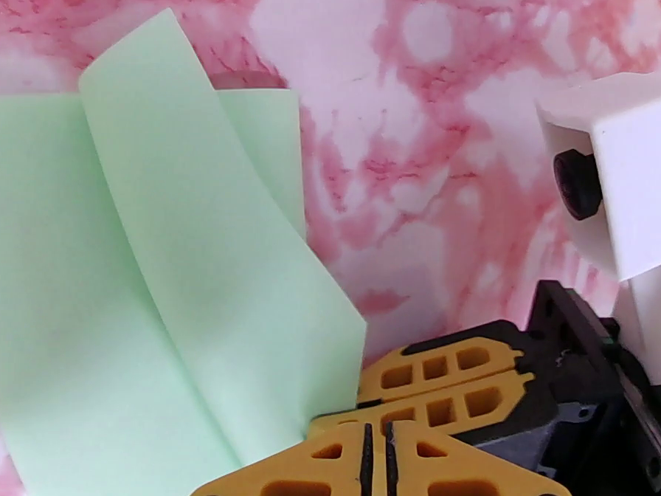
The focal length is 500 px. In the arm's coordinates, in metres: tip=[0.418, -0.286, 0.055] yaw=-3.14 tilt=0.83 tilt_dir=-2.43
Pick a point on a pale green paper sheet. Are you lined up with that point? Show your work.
Pale green paper sheet: at (267, 334)
Where the gripper would land if lowered straight down: (253, 373)
Gap right in the picture ≈ 0.004 m
Gap up in the picture ≈ 0.011 m
Picture right, in the arm's axes = (cos(yaw), sin(yaw)) = (cos(-3.14), sin(-3.14)) = (-1.000, -0.002)
Picture up, in the arm's axes = (-sin(yaw), cos(yaw)) = (0.002, -1.000)
Move = gap right × picture right + gap up × picture up = 0.004 × (-1.000, -0.002) + 0.011 × (0.002, -1.000) = (-0.004, -0.011) m
Goal = tip + move = (0.418, -0.286) + (-0.004, -0.011) = (0.414, -0.297) m
Distance to move = √((-0.004)² + (-0.011)²) = 0.012 m
Lined up (within 0.02 m)? 0.012 < 0.02, so yes
